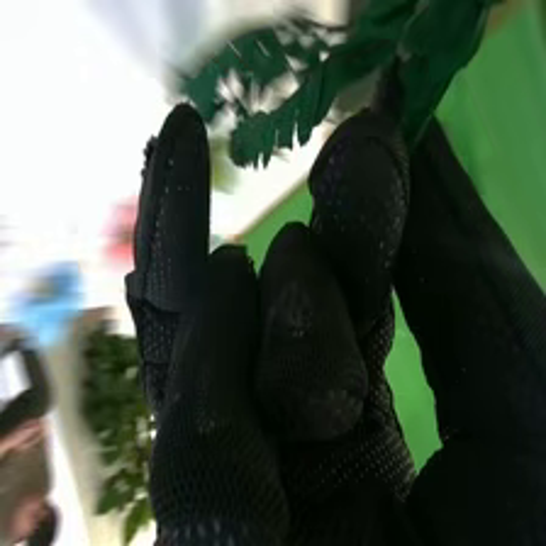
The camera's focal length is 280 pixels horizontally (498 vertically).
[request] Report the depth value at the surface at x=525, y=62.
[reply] 1099 mm
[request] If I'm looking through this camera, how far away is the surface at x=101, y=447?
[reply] 2379 mm
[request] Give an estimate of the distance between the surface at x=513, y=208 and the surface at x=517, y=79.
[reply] 292 mm
